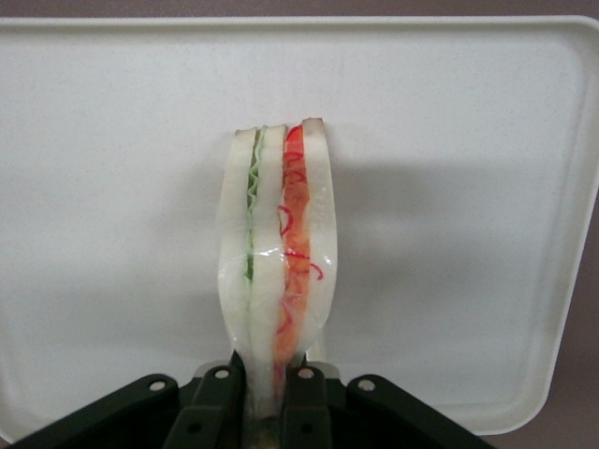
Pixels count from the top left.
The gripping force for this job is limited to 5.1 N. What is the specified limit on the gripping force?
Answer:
5.1 N
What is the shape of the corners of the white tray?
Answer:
Rounded
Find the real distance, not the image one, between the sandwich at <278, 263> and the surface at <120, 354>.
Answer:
approx. 0.168 m
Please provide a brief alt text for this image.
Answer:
Gripper holding a wrapped sandwich above a white tray
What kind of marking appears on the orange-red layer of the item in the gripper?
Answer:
Thin, curved red strands
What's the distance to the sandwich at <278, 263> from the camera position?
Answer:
approx. 0.137 m
